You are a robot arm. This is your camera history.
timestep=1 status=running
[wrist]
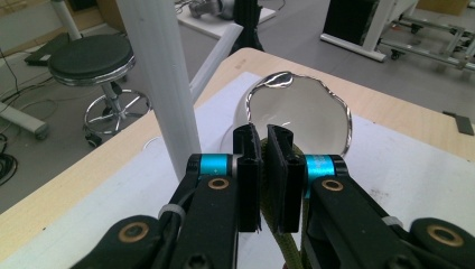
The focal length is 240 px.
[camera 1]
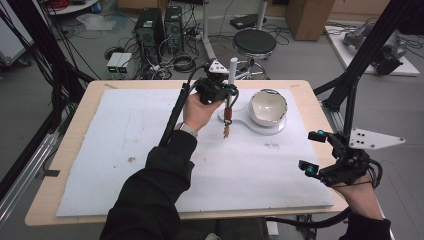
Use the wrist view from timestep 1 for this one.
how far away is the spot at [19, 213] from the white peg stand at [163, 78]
Roughly 0.33 metres

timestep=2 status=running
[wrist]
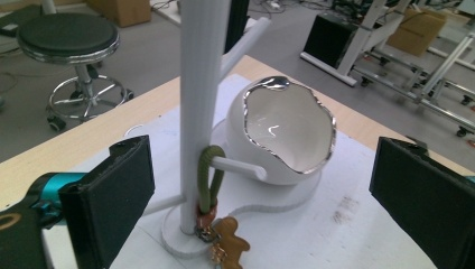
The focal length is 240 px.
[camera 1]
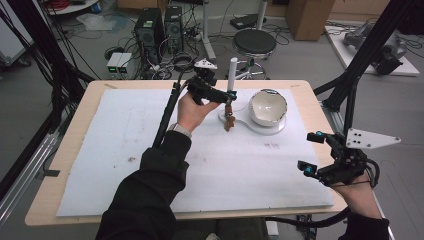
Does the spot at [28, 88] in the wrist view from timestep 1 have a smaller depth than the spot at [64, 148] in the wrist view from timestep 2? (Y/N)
N

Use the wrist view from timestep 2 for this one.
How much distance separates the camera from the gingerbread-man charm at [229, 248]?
Roughly 0.24 metres

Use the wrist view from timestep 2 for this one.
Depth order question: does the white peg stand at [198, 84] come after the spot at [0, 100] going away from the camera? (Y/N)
N

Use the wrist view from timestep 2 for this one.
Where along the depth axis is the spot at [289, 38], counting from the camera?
Roughly 2.32 metres

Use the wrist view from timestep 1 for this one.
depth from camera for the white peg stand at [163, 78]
Roughly 0.11 metres

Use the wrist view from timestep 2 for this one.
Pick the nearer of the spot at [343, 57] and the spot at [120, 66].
The spot at [120, 66]

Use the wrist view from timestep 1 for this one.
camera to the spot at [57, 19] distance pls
Roughly 1.46 metres

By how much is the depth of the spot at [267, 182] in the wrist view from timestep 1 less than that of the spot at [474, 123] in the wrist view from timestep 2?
1.54 metres

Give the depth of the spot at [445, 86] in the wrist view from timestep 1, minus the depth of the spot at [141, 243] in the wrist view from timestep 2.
1.30 metres

